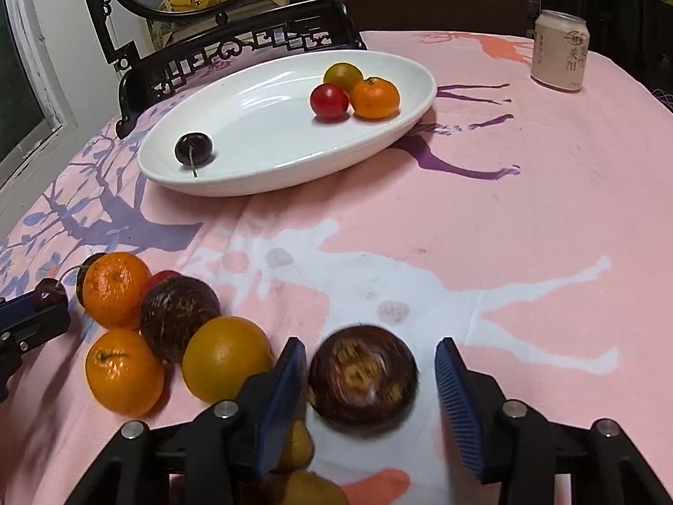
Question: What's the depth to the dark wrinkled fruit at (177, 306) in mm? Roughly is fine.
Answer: About 114 mm.

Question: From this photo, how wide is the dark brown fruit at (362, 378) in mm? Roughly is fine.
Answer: I'd say 37 mm.

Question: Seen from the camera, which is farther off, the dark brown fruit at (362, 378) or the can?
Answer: That would be the can.

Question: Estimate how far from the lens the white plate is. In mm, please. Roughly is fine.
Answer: 242 mm or so.

